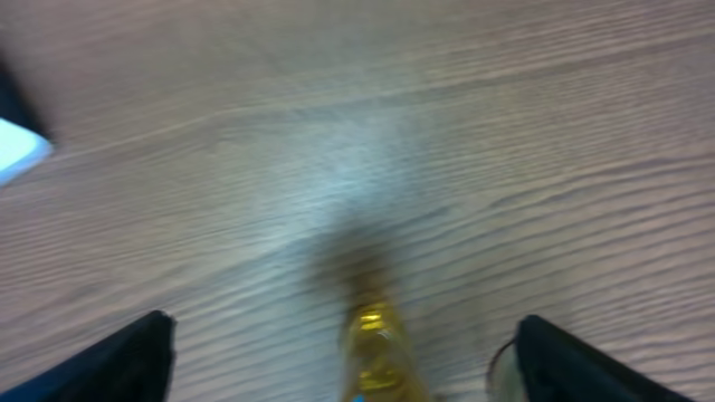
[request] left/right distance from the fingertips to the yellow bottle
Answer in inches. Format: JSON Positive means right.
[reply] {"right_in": 0.6}
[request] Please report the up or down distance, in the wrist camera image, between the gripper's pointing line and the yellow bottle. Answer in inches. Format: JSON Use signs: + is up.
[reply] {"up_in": -3.5}
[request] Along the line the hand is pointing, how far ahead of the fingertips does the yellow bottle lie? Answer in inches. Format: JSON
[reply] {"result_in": 2.3}
